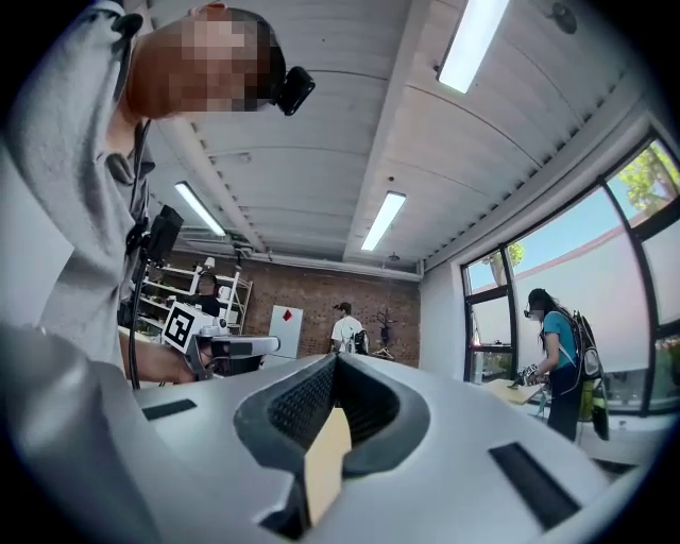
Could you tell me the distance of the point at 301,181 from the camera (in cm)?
172.8

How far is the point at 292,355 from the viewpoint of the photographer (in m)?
2.41

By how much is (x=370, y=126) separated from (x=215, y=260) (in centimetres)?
391.9

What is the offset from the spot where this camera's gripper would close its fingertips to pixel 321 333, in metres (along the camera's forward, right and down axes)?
(2.989, -0.337, 1.108)

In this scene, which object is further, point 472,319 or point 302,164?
point 472,319

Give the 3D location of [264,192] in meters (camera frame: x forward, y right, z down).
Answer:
(1.929, -1.014, -1.121)

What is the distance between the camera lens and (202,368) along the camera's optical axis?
0.17 m

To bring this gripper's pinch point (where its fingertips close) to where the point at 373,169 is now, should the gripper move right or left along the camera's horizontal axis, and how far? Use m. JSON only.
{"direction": "right", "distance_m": 0.329}

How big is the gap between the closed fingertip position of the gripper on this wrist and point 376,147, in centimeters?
151.8

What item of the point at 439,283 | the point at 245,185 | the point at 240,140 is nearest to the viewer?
the point at 240,140

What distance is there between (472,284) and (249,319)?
14.246 feet

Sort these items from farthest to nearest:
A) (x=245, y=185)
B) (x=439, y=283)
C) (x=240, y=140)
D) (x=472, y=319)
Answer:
(x=439, y=283) → (x=472, y=319) → (x=245, y=185) → (x=240, y=140)

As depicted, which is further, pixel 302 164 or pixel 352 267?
pixel 352 267

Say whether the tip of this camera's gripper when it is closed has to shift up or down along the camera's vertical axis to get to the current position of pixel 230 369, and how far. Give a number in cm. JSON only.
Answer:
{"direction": "down", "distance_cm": 11.4}

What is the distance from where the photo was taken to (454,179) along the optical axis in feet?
4.50

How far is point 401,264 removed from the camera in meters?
3.55

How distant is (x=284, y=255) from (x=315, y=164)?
2.28 metres

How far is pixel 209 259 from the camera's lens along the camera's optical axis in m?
2.57

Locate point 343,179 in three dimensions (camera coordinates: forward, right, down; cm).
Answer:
(165.4, 5.8, -108.7)

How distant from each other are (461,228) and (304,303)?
313.0 centimetres

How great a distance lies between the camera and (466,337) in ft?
7.27

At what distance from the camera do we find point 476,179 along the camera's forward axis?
1.27m

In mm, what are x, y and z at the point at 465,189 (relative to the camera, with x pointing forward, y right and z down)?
(1447, 1481, -996)

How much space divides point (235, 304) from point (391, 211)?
3.13m

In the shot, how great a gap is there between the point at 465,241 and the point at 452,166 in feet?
4.50

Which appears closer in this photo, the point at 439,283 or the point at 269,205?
the point at 269,205

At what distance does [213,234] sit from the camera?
263.4 centimetres
